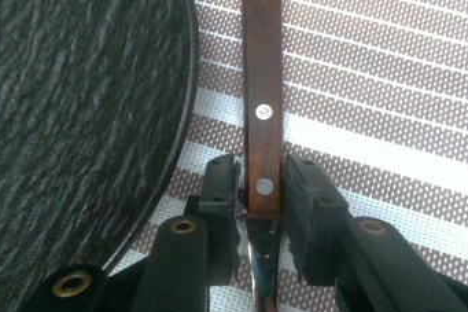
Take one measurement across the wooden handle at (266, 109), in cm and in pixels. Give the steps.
Real size ~ 1.1 cm
Edges: (246, 110), (282, 109)
Size in pixels = sqrt((282 - 246)**2 + (110 - 109)**2) = 36 px
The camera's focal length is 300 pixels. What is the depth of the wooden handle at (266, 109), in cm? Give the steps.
Depth = focal length * real size / size in pixels = 300 * 1.1 / 36 = 9.2 cm
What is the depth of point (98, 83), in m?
0.109
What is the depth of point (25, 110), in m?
0.112
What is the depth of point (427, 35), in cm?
12.1
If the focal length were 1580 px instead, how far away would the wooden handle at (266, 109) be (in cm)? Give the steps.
Depth = focal length * real size / size in pixels = 1580 * 1.1 / 36 = 48.3 cm
